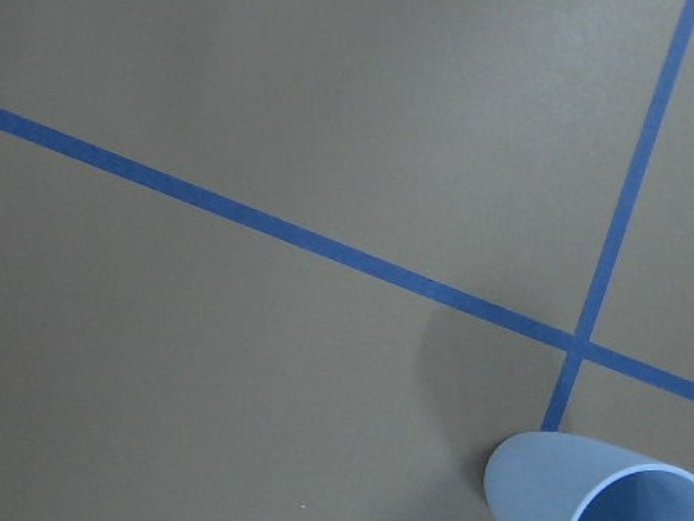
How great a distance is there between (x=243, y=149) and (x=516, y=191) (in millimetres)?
152

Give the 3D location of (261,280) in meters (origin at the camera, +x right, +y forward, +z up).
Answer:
(-0.045, 0.374, -0.010)

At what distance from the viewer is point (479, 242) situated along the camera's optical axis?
39.9cm

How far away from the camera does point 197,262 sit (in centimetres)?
36.6

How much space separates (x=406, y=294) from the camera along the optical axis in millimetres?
390

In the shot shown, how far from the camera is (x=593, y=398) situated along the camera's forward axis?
41.4 cm

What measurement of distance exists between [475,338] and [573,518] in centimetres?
12.1

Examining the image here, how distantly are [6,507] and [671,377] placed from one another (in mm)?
369

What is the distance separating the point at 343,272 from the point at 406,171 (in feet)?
0.213

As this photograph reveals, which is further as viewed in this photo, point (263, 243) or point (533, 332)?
point (533, 332)

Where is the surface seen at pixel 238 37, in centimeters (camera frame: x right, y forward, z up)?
(-5.7, 37.0, 11.6)

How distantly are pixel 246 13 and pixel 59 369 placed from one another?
20.7cm

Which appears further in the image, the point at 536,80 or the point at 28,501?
the point at 536,80

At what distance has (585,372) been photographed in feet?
1.356

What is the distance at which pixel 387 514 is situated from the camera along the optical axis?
38.9 cm

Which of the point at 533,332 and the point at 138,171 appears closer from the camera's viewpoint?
the point at 138,171

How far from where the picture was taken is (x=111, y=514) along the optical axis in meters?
0.358

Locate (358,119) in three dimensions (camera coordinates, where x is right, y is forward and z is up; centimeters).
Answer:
(0.6, 38.4, 7.6)

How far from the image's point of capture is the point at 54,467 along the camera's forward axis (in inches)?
13.86

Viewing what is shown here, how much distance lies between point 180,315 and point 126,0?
0.164 meters

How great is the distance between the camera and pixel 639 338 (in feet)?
1.377
